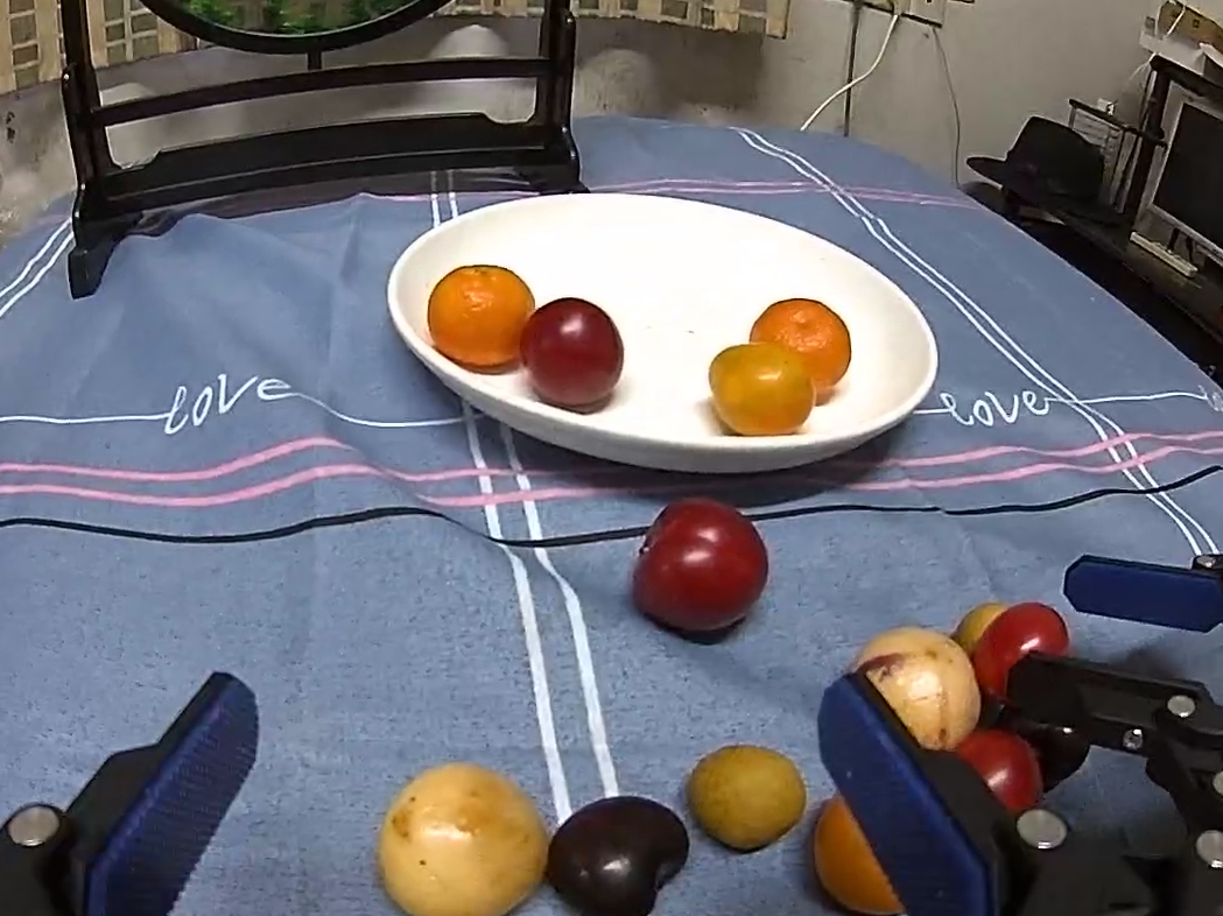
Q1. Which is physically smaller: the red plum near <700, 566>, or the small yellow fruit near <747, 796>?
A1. small yellow fruit

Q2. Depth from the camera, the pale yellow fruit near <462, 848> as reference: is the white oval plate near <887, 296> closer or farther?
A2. farther

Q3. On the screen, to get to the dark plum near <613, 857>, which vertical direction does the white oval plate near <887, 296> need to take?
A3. down

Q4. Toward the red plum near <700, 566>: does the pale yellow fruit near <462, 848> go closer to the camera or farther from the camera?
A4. farther

